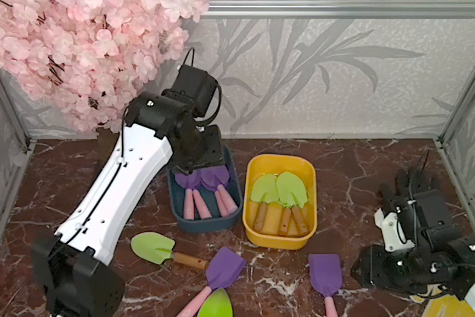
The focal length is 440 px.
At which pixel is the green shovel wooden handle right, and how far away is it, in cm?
(297, 186), 111.2 cm
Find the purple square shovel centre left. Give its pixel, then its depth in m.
(191, 183), 1.114 m
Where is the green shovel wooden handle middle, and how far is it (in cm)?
(282, 182), 111.8 cm
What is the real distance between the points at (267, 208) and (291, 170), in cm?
12.9
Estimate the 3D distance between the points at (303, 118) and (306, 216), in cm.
31.7
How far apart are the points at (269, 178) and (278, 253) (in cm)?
21.3
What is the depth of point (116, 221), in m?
0.547
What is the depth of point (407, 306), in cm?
92.7
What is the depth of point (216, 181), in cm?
111.8
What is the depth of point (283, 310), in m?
0.921
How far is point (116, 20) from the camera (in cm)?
70.5
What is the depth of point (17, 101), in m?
1.175
